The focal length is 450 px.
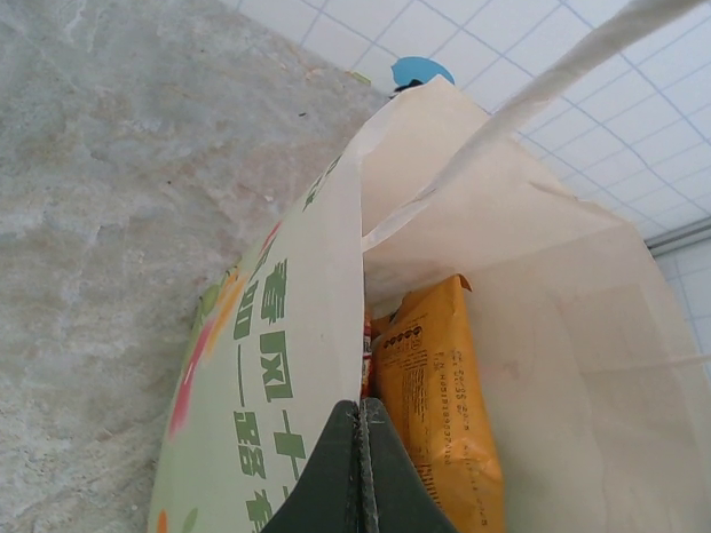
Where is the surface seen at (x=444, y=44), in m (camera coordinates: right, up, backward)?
(0.105, 0.262, -0.526)

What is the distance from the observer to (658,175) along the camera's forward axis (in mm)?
721

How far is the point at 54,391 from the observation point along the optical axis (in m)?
0.276

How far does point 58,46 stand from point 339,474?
0.424 metres

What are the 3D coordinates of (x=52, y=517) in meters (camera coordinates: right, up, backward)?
(-0.176, -0.146, -0.256)

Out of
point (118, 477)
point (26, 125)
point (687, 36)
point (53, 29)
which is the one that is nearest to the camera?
point (118, 477)

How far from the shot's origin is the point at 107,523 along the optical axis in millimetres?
269

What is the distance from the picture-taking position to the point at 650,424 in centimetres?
19.7

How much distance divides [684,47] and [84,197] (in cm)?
64.0

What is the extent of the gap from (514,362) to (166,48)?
398 mm

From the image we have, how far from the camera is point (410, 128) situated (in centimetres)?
14.8

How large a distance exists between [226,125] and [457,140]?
0.318 m

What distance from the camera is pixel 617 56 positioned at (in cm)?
53.0

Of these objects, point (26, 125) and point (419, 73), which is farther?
point (419, 73)

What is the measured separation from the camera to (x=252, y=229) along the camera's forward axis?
393 millimetres

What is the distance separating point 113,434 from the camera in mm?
286

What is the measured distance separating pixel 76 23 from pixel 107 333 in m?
0.263

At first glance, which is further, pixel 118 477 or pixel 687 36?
pixel 687 36

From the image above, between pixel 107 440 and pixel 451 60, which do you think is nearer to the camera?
pixel 107 440

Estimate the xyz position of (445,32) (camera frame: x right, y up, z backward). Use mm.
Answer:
(104, 268, -513)

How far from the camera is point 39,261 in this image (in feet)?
0.969

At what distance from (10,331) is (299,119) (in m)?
0.316

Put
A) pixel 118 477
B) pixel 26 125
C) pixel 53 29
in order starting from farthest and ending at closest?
pixel 53 29
pixel 26 125
pixel 118 477
